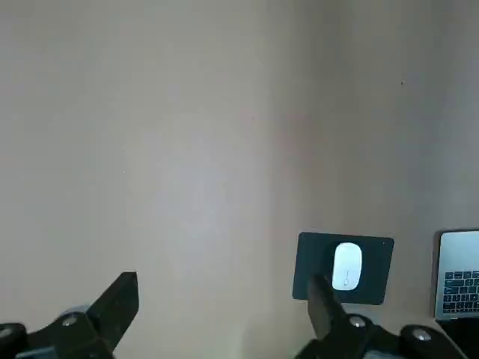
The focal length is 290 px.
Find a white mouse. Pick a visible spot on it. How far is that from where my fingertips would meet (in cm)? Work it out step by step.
Where the fingertips would meet: pixel (225, 277), depth ≈ 15.6 cm
White mouse: pixel (348, 256), depth ≈ 61.5 cm
Ahead = object depth - fingertip depth = 61.5 - 15.6 = 45.9 cm
Right of the fingertips ≈ 23.7 cm
Down from the fingertips ≈ 10.4 cm
Distance = √(ahead² + right² + down²) = √(45.9² + 23.7² + 10.4²) = 52.7 cm
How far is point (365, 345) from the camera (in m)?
0.084
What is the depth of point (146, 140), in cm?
59.8
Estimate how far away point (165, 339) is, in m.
0.690
